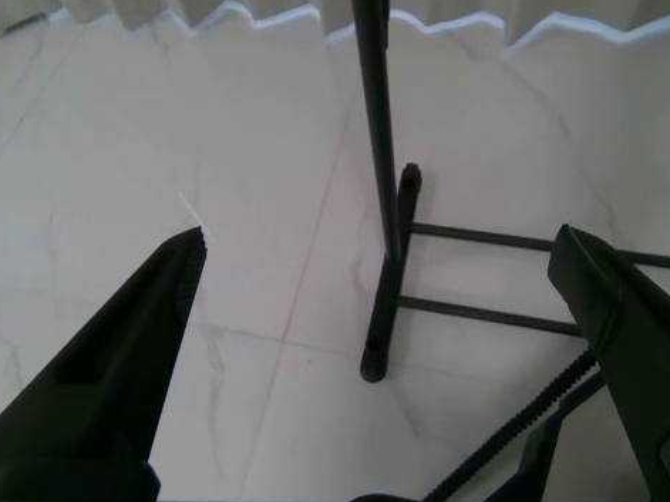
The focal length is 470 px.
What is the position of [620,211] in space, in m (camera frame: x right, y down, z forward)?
(0.504, -0.070, 0.801)

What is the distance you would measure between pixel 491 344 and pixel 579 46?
2.301ft

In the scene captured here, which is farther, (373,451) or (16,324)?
(16,324)

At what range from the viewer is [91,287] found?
2.867 ft

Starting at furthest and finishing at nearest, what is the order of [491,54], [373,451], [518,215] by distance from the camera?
[491,54]
[518,215]
[373,451]

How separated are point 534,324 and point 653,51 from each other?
0.677 m

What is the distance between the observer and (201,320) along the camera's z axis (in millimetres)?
813

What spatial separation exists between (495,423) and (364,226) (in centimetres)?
39.5

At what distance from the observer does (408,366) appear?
2.407ft

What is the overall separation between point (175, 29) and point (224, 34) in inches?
5.44

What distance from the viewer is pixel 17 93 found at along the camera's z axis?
45.48 inches

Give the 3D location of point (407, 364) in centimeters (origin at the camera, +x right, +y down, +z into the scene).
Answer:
(11.6, 18.1, 73.4)

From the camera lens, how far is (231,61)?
1107mm

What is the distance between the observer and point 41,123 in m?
1.095

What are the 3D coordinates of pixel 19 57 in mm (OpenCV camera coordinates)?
(-831, -510, 1218)

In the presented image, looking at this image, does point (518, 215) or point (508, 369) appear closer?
point (508, 369)

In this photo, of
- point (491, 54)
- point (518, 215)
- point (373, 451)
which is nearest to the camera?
point (373, 451)

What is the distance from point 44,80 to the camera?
116.2cm

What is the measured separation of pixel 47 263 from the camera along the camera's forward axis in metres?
0.911

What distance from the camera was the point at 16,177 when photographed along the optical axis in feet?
3.368

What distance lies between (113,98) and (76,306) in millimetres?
527

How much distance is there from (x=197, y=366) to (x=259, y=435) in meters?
0.161

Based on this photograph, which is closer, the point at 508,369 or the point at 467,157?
the point at 508,369
